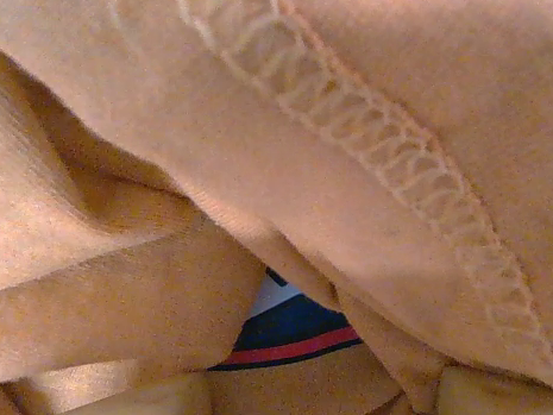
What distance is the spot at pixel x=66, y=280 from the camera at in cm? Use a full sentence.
The spot at pixel x=66, y=280 appears at a camera distance of 7.5 centimetres.
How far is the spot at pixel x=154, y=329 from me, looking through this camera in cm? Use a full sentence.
From the lens, the spot at pixel x=154, y=329 is about 8.1 centimetres away.
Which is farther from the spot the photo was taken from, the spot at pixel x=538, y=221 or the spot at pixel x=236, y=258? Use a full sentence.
Comparing the spot at pixel x=236, y=258 and the spot at pixel x=538, y=221, the more distant object is the spot at pixel x=236, y=258.
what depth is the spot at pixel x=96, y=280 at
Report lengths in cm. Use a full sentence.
The z-distance from the camera to the spot at pixel x=96, y=280 is 7.6 centimetres.
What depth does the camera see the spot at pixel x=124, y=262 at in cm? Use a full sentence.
The spot at pixel x=124, y=262 has a depth from the camera of 7.6 centimetres.
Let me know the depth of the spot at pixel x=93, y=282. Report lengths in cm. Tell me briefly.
The spot at pixel x=93, y=282 sits 7.6 centimetres from the camera.
